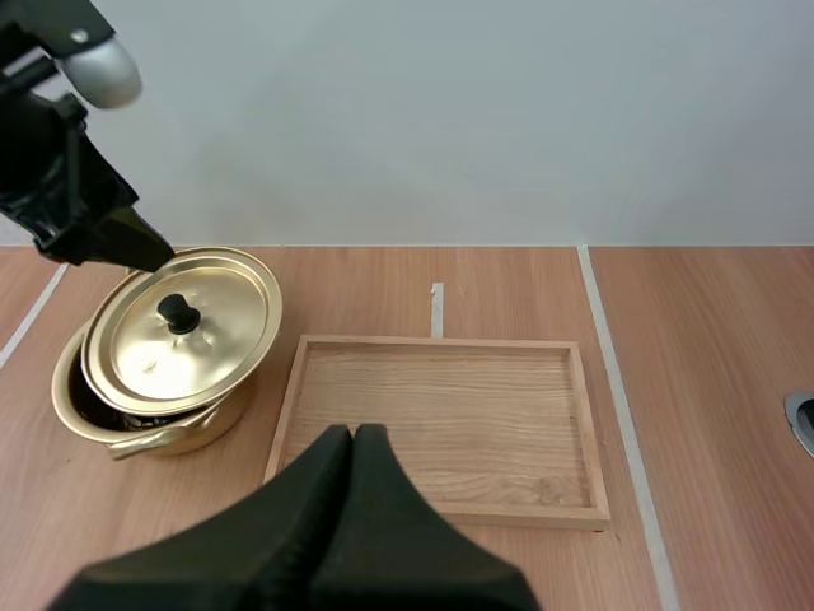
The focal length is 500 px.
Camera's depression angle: 50 deg
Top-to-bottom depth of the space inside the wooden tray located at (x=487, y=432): 0.6 inches
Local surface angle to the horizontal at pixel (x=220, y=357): 4 deg
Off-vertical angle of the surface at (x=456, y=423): 90 deg
